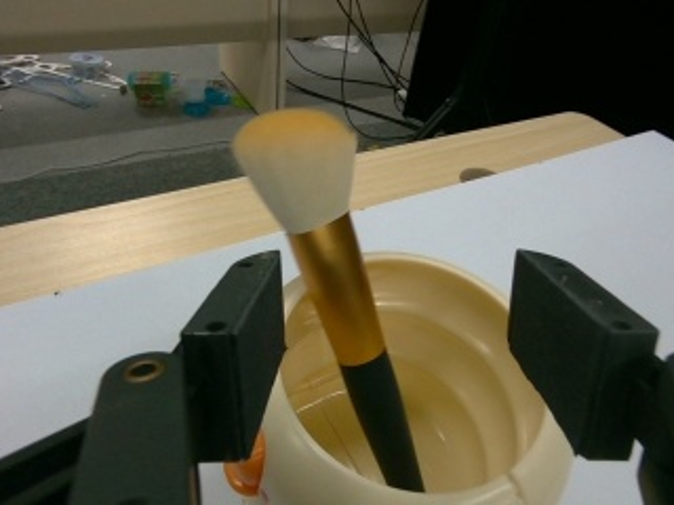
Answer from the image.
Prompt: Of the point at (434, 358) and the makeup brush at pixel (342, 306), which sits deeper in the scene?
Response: the point at (434, 358)

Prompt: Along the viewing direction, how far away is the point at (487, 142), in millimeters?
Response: approx. 487 mm

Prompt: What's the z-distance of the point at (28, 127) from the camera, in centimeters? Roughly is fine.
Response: approx. 159 cm

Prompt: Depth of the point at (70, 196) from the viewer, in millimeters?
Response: approx. 1360 mm

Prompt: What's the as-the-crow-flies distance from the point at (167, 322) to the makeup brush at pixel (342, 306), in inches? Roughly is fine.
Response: approx. 6 in

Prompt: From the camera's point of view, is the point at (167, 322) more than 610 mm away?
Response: no

